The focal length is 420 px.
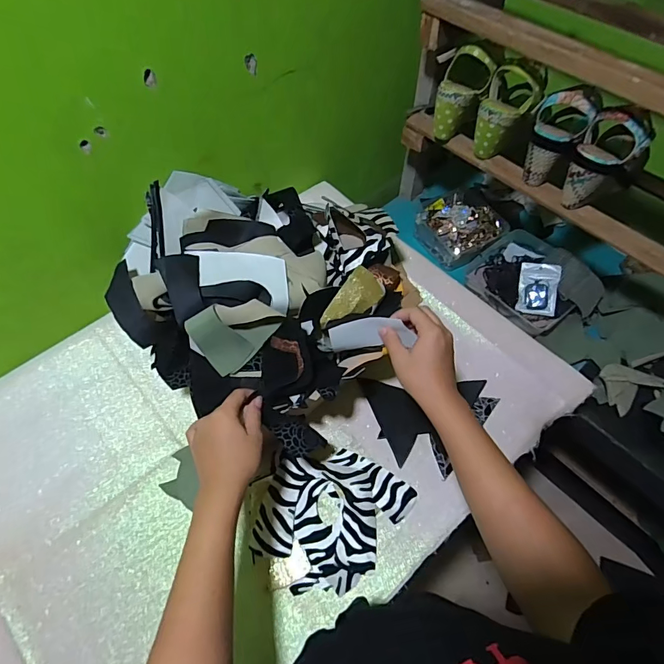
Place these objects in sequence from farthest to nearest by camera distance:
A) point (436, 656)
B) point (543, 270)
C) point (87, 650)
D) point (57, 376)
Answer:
point (543, 270) > point (57, 376) > point (87, 650) > point (436, 656)

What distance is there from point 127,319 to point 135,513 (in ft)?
0.833

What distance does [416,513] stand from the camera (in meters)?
0.547

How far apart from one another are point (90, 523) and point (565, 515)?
49.96 inches

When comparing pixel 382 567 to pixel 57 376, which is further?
pixel 57 376

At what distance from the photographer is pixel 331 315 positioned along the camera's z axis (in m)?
0.534

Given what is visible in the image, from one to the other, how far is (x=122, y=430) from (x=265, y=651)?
34.2 cm

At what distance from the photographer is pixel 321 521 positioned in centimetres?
54.0

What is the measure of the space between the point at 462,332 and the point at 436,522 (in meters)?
0.288

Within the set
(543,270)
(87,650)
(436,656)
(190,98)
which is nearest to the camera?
(436,656)

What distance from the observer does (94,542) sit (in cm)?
52.7

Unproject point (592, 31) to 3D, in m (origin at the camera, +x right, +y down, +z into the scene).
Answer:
(0.475, -0.548, 0.763)

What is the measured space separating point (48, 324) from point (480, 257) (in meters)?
0.773

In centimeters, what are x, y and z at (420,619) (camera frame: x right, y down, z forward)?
(5.7, 18.7, 27.2)

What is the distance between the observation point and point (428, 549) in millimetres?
523

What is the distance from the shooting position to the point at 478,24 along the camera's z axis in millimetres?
597

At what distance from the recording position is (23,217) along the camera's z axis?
0.522 m

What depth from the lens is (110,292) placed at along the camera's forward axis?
51.8cm

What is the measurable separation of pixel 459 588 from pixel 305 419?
640 millimetres

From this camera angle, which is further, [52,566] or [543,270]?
[543,270]

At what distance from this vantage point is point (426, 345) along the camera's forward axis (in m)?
0.441

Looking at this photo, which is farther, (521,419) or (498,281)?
(498,281)

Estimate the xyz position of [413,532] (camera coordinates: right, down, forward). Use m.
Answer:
(0.104, 0.257, 0.536)
